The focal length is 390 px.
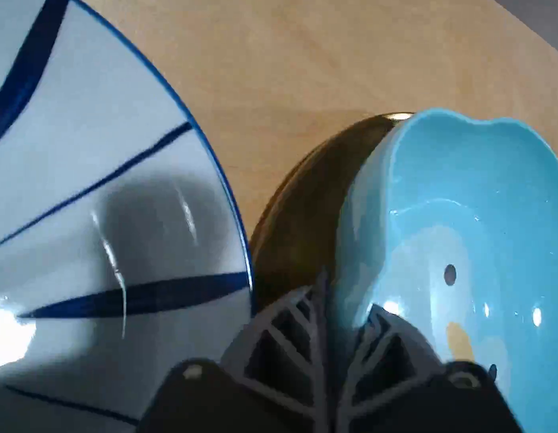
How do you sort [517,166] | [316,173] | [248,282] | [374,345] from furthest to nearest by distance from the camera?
1. [517,166]
2. [316,173]
3. [248,282]
4. [374,345]

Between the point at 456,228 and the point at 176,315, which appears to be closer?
the point at 176,315

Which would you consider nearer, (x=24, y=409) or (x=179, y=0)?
(x=24, y=409)

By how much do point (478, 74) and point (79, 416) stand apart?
30.7cm

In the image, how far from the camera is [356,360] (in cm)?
8.9

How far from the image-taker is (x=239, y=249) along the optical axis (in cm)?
11.7

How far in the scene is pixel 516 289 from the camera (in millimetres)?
203

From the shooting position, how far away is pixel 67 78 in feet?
0.372

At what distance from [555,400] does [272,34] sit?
0.814 ft

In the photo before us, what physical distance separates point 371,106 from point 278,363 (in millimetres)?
157

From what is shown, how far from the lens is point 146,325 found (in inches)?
4.80

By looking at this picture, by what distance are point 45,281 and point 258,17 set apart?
142 millimetres

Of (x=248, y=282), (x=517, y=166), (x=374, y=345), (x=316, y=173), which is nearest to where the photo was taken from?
(x=374, y=345)

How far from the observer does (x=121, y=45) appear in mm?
107

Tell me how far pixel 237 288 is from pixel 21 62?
0.302ft

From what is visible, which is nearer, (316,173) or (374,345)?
(374,345)

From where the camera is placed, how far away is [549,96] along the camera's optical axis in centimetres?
32.2

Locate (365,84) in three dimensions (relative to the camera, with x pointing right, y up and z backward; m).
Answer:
(0.047, 0.073, -0.206)

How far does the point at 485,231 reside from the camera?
200 mm

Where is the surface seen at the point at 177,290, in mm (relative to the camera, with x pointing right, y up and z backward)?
(-31, -22, -121)

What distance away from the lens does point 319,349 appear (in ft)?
0.304

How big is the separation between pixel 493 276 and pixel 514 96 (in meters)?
0.178

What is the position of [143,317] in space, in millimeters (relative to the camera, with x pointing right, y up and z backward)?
(-42, -31, -122)
